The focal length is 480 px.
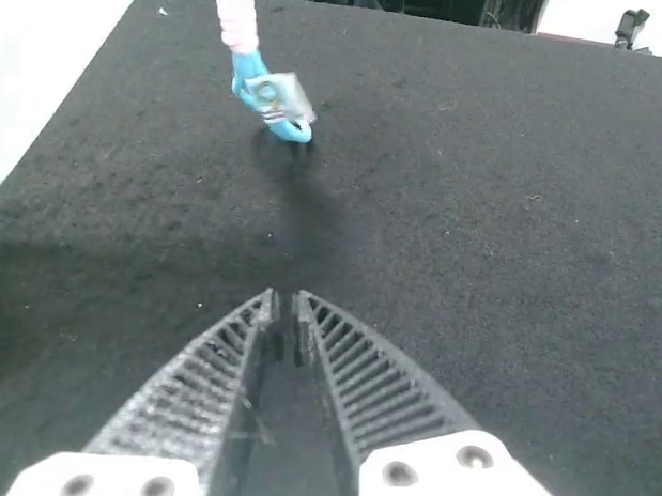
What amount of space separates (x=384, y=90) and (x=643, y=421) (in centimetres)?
23.6

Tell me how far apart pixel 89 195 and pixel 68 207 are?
0.042 ft

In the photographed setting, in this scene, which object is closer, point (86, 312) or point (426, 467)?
point (426, 467)

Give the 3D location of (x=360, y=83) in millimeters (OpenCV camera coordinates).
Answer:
(20, -112, 331)

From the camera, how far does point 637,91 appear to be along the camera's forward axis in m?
0.329

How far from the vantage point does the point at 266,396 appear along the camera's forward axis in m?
0.205

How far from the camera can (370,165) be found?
285 mm

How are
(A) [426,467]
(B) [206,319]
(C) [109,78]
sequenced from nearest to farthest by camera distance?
(A) [426,467] < (B) [206,319] < (C) [109,78]

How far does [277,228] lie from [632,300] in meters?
0.176

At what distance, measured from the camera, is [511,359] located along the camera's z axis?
215 millimetres

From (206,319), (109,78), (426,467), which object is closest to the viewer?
(426,467)

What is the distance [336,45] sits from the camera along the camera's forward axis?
360 millimetres

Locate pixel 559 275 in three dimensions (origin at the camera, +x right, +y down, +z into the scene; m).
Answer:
(0.112, 0.013, 0.241)

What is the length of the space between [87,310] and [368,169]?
16.5 cm

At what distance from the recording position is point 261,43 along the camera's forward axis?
362 mm

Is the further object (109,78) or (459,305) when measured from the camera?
(109,78)

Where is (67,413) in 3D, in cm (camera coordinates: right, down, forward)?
(-10.8, 6.8, 19.9)

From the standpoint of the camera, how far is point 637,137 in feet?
0.989

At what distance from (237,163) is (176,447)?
0.218 m

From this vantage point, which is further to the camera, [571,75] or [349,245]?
[571,75]

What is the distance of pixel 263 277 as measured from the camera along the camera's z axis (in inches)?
9.38

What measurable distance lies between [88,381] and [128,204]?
0.100 m

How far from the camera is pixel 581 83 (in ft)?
1.095
